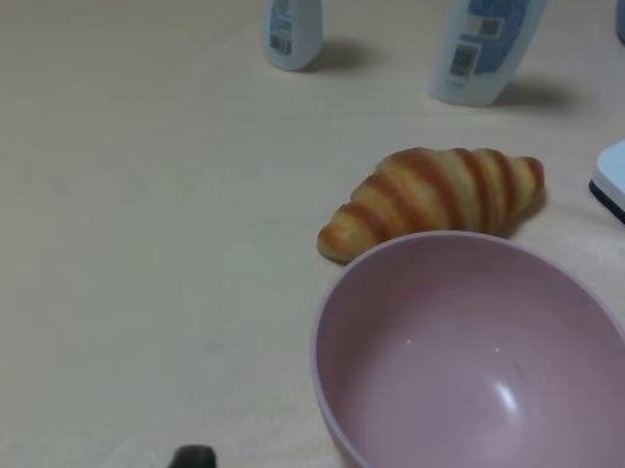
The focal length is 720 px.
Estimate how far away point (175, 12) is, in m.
0.583
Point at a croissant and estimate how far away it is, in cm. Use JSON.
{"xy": [434, 199], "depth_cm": 41.1}
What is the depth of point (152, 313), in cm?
41.5
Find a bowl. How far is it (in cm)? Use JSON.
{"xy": [476, 383], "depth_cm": 37.1}
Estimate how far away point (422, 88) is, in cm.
53.2
